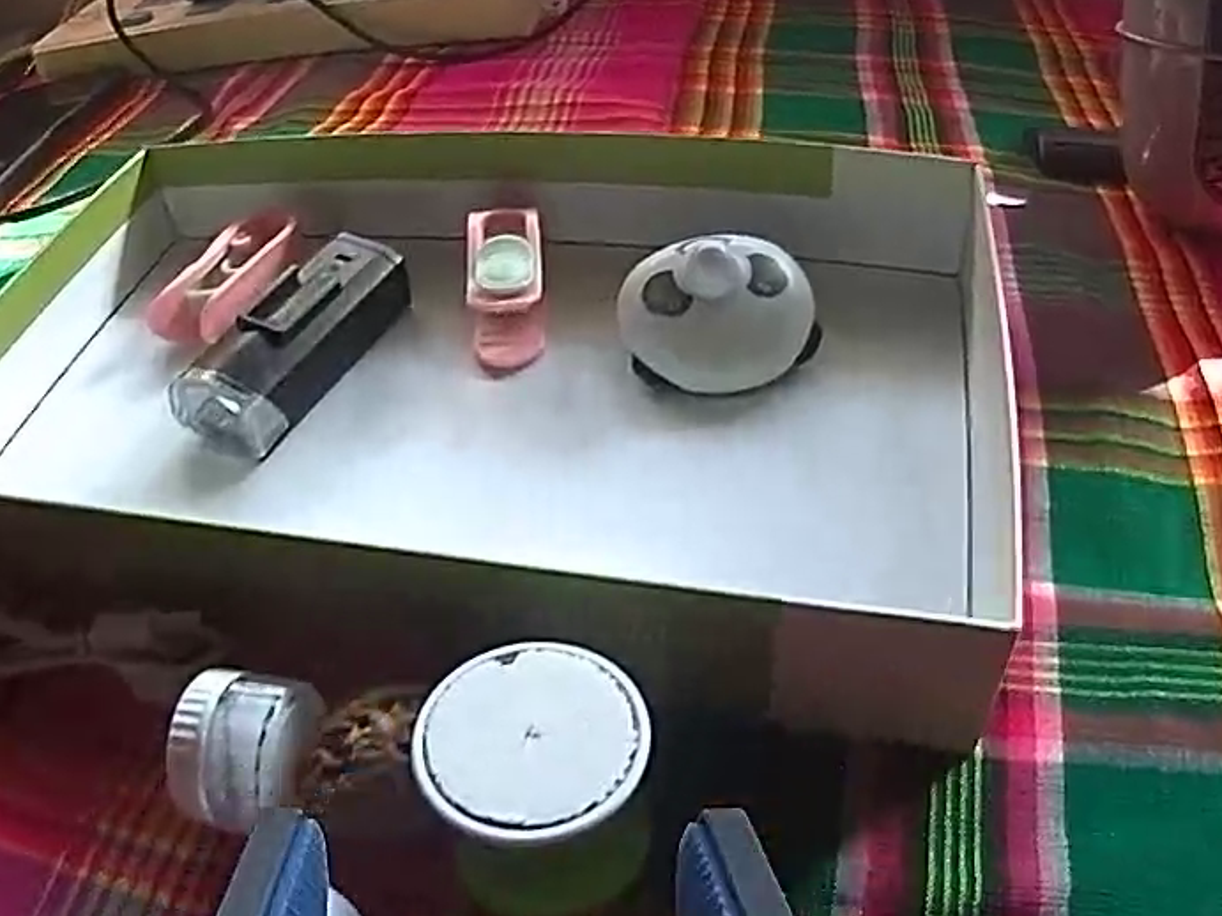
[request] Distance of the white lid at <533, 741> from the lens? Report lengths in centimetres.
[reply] 15.2 cm
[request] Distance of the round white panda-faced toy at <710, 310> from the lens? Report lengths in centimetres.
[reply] 23.6 cm
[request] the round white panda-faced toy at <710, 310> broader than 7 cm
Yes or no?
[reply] No
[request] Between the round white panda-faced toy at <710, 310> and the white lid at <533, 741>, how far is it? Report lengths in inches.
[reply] 4.9 in
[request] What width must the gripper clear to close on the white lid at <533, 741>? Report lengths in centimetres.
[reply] 3.4 cm
